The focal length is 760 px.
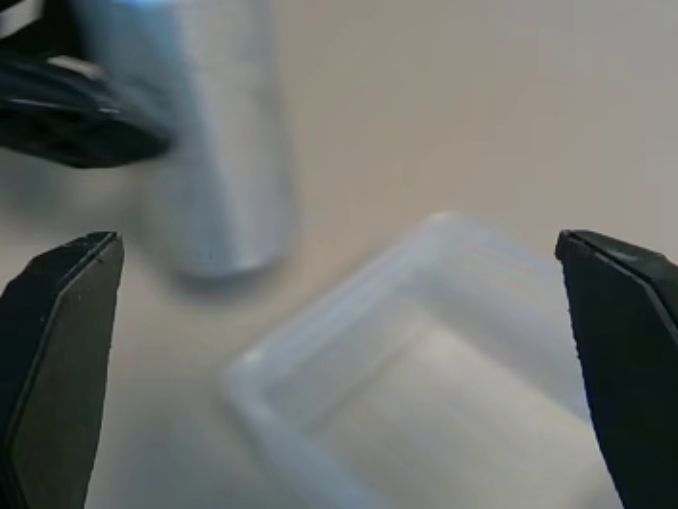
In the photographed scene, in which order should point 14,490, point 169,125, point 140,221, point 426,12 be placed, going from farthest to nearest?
point 426,12 > point 140,221 > point 169,125 > point 14,490

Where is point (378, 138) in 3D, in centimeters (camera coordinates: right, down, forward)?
(2.0, -6.0, 39.1)

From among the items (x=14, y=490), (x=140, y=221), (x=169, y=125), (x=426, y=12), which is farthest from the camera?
(x=426, y=12)

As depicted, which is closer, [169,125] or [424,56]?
[169,125]

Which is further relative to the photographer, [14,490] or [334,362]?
[334,362]

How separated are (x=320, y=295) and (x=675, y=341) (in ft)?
0.745

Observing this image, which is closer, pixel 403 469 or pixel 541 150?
pixel 403 469

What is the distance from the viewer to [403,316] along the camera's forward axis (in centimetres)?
29.9

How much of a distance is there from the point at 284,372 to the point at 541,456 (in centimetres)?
9.4

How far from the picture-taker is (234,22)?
0.230 m

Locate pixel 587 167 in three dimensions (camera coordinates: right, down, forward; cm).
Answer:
(11.6, -4.1, 36.3)

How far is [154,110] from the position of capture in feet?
0.785

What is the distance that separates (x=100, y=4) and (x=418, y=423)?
0.170m

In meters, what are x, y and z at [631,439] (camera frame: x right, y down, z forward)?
(0.037, 0.024, 0.101)

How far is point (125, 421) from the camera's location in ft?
0.893

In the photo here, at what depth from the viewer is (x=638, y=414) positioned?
10.0cm

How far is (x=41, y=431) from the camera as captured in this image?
8.5 cm

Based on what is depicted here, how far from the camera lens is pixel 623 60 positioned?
0.431m

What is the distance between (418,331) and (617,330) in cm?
18.7

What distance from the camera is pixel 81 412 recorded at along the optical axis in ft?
0.330

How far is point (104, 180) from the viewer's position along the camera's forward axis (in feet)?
1.254

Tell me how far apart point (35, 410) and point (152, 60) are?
165 mm

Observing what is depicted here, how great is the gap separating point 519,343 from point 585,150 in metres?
0.135
